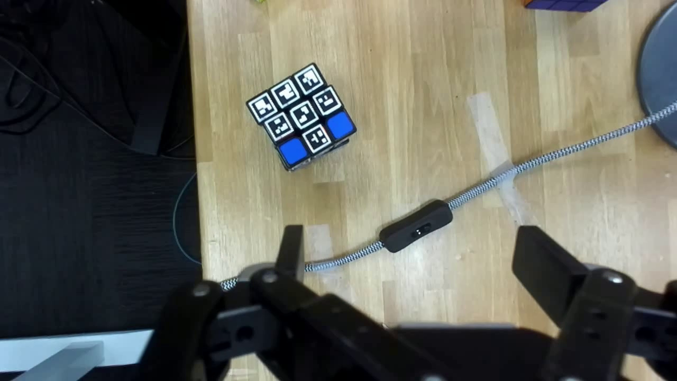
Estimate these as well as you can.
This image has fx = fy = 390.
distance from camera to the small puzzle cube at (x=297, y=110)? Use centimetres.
The small puzzle cube at (x=297, y=110) has a depth from the camera of 26.2 centimetres.
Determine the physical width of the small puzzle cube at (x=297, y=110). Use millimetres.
The width of the small puzzle cube at (x=297, y=110) is 54 millimetres.
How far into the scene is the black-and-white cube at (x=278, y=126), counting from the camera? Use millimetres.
The distance between the lens and the black-and-white cube at (x=278, y=126) is 261 millimetres.
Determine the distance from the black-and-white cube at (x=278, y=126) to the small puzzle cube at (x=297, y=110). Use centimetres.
The Euclidean distance from the black-and-white cube at (x=278, y=126) to the small puzzle cube at (x=297, y=110) measures 1.7 centimetres.
